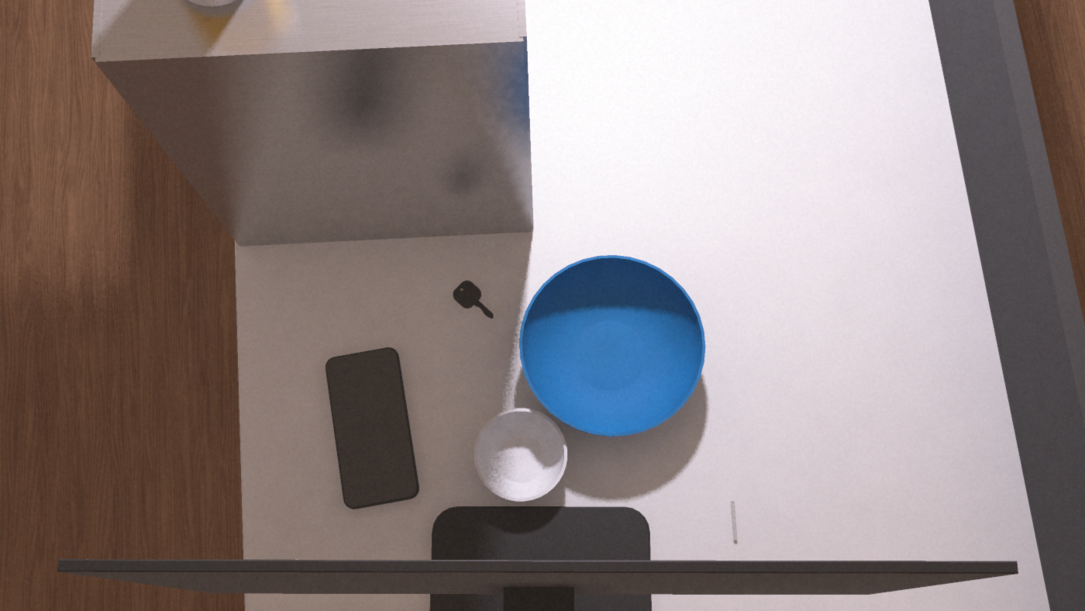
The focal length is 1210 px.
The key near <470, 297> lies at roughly 4.2 ft from the camera.
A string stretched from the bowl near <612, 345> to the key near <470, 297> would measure 0.5 ft.
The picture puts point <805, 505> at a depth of 4.0 ft.
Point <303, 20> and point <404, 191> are 1.0 ft apart.
